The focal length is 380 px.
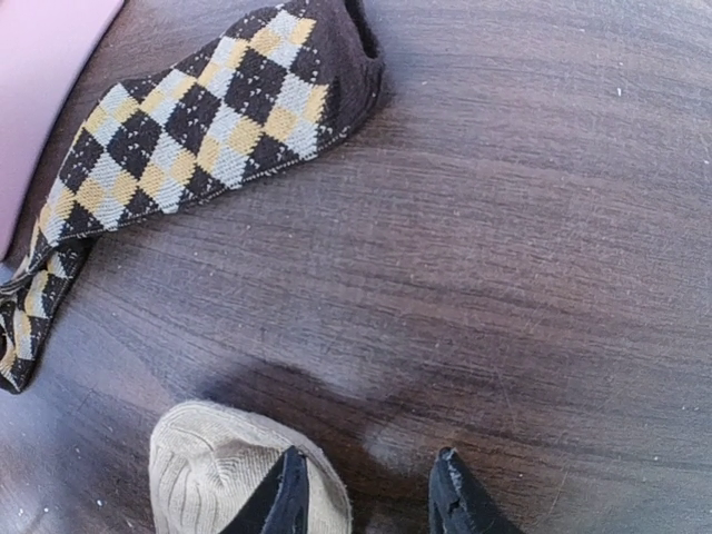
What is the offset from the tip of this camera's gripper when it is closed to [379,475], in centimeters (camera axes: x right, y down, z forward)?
(0.4, 0.7, 0.6)

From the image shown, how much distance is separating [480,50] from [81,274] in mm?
191

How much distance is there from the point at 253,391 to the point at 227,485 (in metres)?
0.038

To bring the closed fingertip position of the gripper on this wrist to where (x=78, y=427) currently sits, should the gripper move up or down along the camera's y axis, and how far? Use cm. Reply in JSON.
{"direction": "down", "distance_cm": 2.3}

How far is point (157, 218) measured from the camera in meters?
0.134

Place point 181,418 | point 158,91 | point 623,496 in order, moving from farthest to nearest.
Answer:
1. point 158,91
2. point 181,418
3. point 623,496

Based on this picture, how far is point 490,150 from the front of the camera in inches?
4.12

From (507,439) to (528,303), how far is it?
0.038 m

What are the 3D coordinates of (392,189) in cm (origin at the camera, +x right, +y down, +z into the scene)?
(0.9, -2.2, 11.0)

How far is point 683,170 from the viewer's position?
0.087 metres

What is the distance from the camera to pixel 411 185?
0.109 m

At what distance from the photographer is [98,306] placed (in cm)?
13.7

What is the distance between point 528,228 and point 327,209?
6.0cm

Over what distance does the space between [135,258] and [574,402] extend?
0.162 metres

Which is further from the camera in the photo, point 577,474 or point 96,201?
point 96,201

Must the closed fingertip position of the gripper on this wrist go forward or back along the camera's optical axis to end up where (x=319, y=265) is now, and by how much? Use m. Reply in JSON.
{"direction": "forward", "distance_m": 0.020}

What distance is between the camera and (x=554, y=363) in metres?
0.091

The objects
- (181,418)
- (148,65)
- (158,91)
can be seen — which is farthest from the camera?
(148,65)

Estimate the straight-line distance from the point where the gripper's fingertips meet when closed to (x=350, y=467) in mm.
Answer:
11

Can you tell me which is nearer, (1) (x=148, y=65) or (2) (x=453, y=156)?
(2) (x=453, y=156)

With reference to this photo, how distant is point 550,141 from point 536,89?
0.77 inches

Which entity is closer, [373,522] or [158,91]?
[373,522]

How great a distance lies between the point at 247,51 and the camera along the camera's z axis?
0.405 ft

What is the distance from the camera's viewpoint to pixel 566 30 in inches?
4.07

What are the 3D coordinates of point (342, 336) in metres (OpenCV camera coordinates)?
(-0.006, 0.021, 0.107)

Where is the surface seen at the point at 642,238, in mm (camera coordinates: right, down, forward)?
(82, -8, 89)

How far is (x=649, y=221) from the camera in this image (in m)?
0.089
